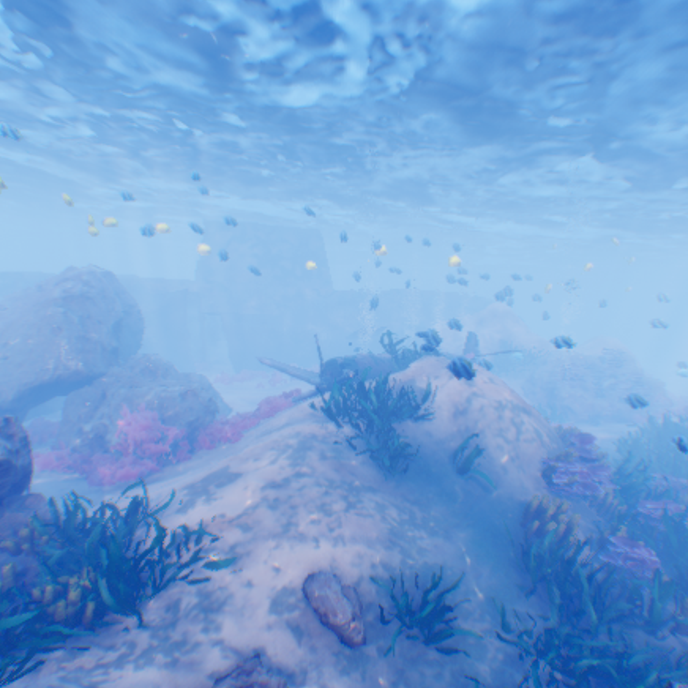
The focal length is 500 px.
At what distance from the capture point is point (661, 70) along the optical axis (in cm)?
1455

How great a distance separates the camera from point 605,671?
7568 millimetres

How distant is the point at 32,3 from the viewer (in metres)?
13.6

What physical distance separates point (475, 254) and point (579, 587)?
61.1 meters

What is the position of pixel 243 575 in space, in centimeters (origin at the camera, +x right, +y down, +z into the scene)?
(-158, 365, 814)

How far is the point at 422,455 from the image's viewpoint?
11.9 metres

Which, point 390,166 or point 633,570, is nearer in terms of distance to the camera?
point 633,570

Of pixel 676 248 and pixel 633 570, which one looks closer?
pixel 633 570

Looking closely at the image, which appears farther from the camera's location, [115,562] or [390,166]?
[390,166]

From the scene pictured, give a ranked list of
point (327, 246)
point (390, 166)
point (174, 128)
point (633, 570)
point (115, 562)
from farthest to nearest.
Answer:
point (327, 246) > point (390, 166) > point (174, 128) > point (633, 570) > point (115, 562)

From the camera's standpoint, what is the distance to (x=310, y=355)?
3711 centimetres

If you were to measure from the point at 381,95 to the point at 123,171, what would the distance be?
2169 cm

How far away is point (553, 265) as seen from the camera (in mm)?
73261

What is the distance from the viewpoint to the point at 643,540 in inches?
454

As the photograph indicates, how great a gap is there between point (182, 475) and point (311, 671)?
20.2ft

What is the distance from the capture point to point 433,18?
503 inches

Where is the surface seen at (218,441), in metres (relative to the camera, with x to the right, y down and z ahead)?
(-3.73, 2.87, 15.20)

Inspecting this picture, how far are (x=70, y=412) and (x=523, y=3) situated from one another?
16.9 metres

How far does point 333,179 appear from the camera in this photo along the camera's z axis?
101 feet

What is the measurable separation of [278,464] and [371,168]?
21.2m

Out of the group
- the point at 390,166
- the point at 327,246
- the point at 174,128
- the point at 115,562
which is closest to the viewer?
the point at 115,562

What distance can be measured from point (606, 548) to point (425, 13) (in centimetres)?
1331

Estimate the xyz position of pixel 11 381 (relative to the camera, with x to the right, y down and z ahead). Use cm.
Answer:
(-991, 108, 1525)
